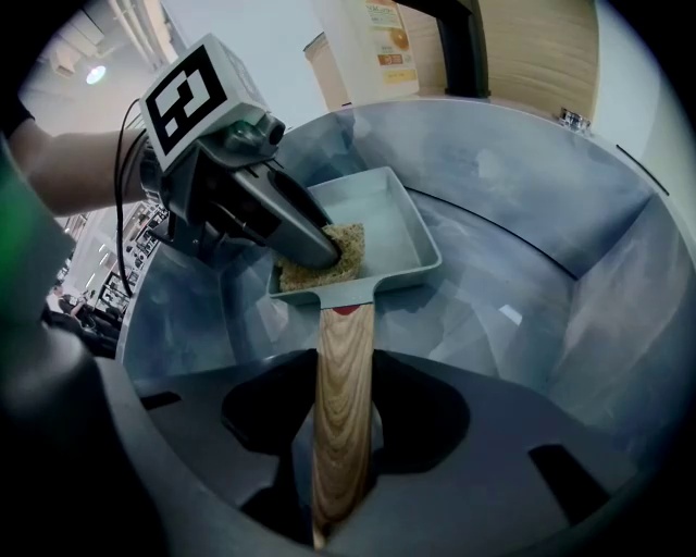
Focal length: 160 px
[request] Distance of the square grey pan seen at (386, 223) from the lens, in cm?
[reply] It's about 20.8 cm away.
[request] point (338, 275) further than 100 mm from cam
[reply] yes
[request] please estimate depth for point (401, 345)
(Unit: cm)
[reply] I'd estimate 12.8 cm.
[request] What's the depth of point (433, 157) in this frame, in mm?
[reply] 165 mm.
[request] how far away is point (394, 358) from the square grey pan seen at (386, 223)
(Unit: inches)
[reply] Approximately 6.9 in.
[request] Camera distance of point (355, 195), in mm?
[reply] That's 257 mm.
